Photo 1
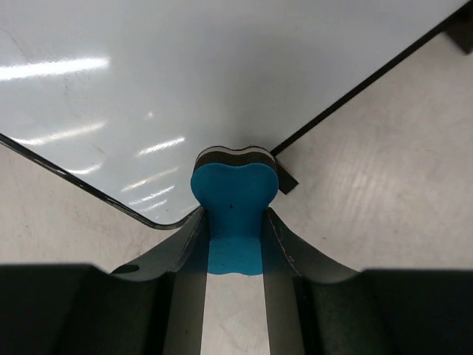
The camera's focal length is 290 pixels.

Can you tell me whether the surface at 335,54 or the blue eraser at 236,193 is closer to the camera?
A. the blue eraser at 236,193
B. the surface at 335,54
A.
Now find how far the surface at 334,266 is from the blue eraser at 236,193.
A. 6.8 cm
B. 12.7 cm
A.
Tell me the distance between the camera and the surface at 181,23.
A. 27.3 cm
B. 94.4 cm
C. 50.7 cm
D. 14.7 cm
D.
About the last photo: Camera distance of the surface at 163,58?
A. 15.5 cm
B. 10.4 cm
A.
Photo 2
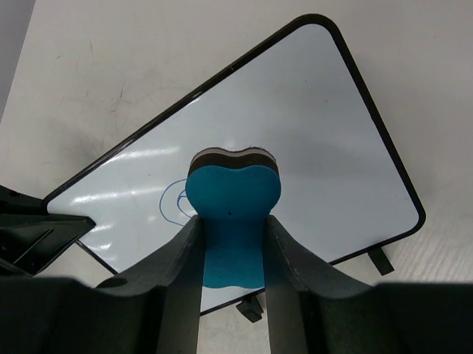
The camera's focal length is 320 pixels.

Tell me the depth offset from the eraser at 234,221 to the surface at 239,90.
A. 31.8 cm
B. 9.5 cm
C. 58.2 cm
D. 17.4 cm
B.
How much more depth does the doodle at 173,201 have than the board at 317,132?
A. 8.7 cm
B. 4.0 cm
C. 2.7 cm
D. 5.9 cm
B.
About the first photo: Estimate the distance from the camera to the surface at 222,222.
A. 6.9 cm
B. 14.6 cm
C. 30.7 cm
B.
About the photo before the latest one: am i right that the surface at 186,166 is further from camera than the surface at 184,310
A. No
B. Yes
B.
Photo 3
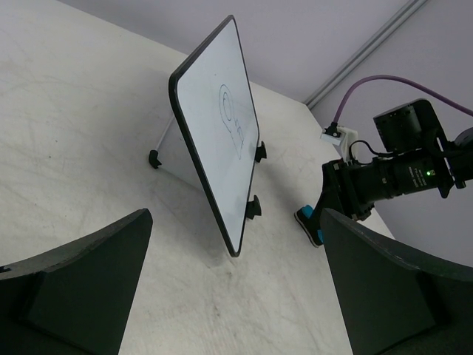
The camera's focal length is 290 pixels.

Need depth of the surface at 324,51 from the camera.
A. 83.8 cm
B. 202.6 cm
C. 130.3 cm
A.
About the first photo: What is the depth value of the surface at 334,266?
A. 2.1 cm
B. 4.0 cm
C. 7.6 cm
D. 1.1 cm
C.
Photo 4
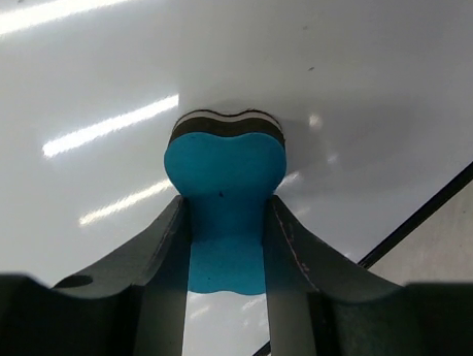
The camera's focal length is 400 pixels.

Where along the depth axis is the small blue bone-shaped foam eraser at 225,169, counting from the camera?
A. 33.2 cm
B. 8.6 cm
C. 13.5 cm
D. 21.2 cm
C.
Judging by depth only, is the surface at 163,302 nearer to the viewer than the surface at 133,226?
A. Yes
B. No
A.
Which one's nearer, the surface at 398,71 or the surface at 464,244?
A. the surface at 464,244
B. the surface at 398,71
B.
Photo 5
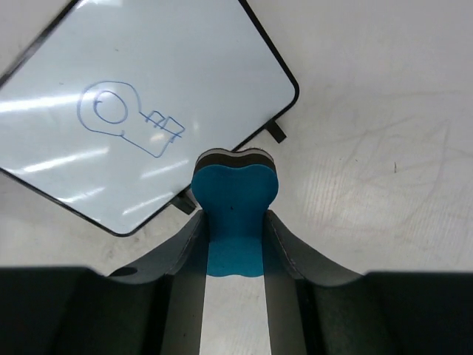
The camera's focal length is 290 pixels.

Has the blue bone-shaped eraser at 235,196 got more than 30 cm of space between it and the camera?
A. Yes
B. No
B.
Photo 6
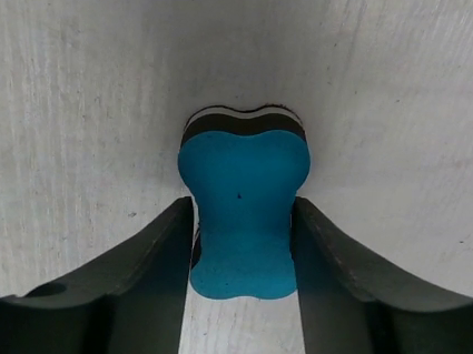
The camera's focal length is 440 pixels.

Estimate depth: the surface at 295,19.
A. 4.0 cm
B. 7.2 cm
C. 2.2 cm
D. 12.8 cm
D.
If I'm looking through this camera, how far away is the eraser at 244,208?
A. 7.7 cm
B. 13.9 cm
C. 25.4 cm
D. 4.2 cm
B.
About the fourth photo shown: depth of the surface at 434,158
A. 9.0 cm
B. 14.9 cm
B.
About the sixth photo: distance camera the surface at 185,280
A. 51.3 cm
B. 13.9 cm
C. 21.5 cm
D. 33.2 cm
B.
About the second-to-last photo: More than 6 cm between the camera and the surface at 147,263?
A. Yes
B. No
A.
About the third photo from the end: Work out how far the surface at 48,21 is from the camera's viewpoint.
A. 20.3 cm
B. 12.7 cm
B.
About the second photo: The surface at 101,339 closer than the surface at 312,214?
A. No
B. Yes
B.
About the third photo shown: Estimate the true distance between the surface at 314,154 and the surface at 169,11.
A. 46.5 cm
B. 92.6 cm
A.
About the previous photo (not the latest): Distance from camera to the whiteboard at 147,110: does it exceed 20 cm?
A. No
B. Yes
B.
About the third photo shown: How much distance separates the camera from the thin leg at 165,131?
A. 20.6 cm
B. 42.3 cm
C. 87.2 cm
B.
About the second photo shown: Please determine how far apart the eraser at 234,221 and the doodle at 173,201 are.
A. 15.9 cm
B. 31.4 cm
A.
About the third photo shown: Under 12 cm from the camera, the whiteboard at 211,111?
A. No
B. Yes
A.
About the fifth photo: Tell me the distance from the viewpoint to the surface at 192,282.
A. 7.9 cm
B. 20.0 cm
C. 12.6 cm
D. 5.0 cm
A.
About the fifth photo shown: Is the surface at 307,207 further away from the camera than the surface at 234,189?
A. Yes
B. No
A.
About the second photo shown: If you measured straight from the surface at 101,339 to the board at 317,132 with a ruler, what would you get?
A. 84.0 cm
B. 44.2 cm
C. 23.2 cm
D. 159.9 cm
C.
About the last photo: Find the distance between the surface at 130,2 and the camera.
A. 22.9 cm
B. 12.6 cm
B.
